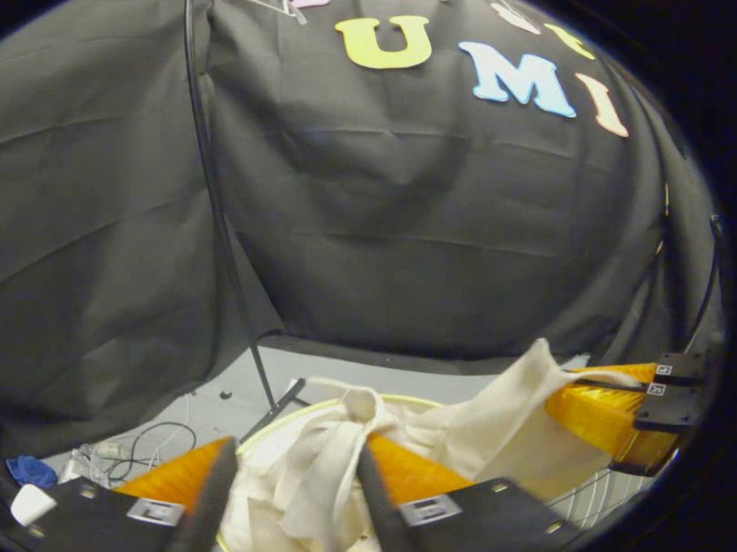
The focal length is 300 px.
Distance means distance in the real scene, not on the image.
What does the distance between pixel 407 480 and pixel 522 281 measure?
0.900 metres

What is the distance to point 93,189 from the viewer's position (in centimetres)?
45.3

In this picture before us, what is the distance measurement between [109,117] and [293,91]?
52.9 centimetres

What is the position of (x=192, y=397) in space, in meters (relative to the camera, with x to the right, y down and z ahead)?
(-0.609, 0.501, 0.820)

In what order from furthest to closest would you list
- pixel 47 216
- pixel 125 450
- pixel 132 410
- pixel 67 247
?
pixel 132 410 > pixel 125 450 > pixel 67 247 > pixel 47 216

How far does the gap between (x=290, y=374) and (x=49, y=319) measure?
81.9 centimetres

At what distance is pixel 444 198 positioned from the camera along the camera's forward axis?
0.785 metres

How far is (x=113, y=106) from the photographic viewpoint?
424 millimetres

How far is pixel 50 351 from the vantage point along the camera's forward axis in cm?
38.3

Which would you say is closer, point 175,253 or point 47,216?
point 47,216

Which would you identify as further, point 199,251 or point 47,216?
point 199,251

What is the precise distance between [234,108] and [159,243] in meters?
0.540

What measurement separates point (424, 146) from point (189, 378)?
45.39 inches

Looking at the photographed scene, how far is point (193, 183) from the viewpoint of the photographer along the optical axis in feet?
2.439

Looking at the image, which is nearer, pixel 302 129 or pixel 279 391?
pixel 302 129

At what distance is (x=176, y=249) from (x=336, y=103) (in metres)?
0.683

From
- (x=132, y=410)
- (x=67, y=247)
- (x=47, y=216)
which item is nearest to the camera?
(x=47, y=216)

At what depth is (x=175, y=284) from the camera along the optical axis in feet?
2.445

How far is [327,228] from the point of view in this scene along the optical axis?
870 millimetres

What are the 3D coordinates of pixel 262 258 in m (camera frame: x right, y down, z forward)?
(-0.358, -0.071, 0.951)

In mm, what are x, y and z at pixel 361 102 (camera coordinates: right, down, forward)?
(19, -552, 690)

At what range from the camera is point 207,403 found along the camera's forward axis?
81.1 centimetres

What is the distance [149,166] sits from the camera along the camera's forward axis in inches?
23.37
